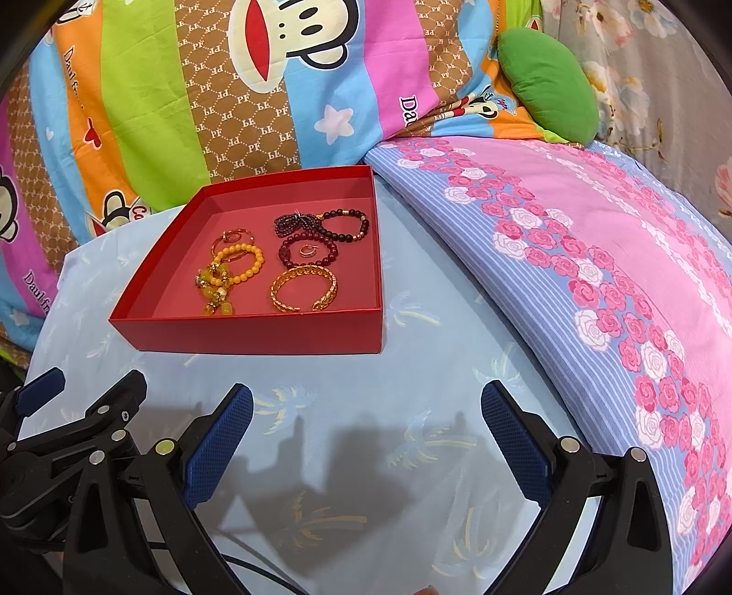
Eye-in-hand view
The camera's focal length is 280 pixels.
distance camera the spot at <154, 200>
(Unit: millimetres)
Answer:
340 mm
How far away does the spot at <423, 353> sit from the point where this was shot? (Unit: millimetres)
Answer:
205 mm
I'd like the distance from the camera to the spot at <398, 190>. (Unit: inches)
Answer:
13 in
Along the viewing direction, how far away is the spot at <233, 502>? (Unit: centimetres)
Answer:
13 cm
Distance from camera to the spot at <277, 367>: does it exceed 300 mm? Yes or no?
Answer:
No
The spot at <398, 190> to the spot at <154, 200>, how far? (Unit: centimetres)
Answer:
38 cm
